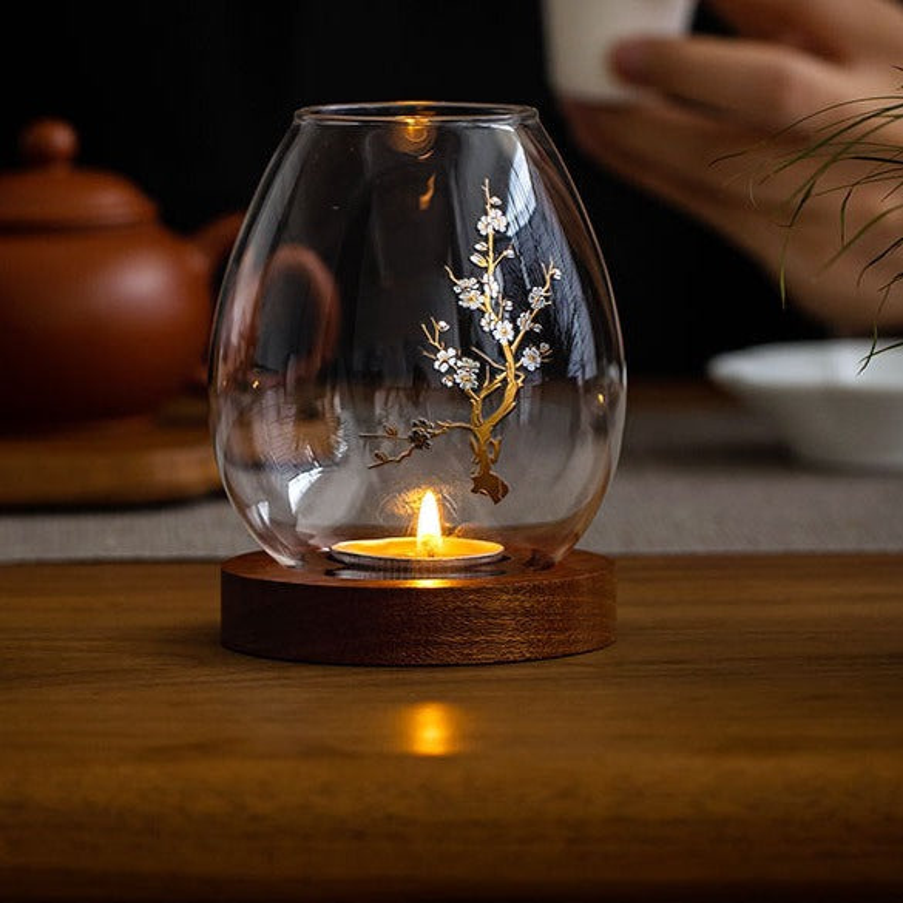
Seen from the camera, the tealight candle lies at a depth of 64 centimeters.
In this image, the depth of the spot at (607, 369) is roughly 64 centimeters.
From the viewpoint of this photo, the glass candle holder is 62 centimeters away.
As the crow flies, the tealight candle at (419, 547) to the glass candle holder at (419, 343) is 5 centimeters.
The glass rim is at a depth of 62 centimeters.
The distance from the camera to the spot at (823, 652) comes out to 64 centimeters.
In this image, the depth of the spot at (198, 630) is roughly 67 centimeters.
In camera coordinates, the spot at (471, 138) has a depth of 62 centimeters.
